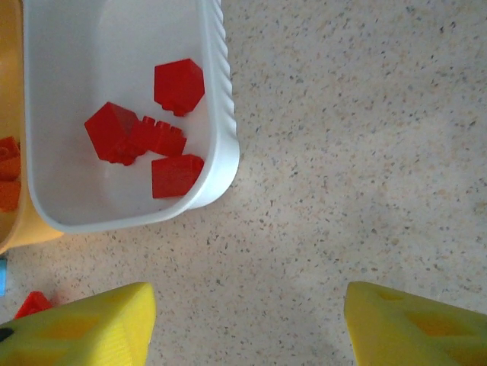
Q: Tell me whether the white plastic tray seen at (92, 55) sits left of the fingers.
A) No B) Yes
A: B
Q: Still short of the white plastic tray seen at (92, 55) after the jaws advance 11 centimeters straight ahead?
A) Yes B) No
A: A
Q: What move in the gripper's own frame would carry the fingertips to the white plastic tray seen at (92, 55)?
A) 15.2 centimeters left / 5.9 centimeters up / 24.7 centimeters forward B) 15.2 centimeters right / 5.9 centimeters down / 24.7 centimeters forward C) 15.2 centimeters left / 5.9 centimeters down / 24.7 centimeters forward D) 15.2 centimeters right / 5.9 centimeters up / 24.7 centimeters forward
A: A
